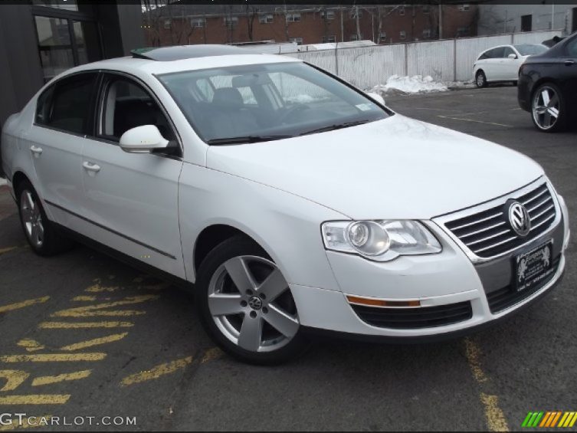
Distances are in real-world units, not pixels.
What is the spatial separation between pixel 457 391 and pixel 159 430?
55.7 inches

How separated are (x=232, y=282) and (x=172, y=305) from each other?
1.07m

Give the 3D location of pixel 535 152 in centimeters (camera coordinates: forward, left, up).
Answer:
(797, -324, 84)

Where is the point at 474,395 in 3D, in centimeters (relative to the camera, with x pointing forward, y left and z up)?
(287, -88, -84)

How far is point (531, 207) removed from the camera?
3.08m

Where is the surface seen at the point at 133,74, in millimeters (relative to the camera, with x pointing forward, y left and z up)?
(4019, 1019, 933)

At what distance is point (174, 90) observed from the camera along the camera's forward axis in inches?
148

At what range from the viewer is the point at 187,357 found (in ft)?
11.3

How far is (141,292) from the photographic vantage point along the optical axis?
14.7 ft

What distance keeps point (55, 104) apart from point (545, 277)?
3.90 meters

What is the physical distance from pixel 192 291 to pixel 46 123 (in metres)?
2.34

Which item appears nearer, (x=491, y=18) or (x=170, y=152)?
(x=170, y=152)

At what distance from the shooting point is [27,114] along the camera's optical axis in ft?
17.4

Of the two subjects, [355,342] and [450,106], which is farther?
[450,106]

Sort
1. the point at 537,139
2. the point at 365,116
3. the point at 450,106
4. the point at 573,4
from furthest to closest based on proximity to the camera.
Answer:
the point at 573,4 → the point at 450,106 → the point at 537,139 → the point at 365,116

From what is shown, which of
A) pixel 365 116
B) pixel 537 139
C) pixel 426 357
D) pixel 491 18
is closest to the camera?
pixel 426 357

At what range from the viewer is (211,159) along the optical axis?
10.9 ft

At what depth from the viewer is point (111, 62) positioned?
448cm

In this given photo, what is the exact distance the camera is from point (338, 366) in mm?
3207

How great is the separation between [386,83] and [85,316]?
22627 millimetres

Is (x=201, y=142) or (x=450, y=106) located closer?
(x=201, y=142)

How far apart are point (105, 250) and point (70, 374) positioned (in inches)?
46.3

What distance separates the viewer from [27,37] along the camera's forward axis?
9.15 m
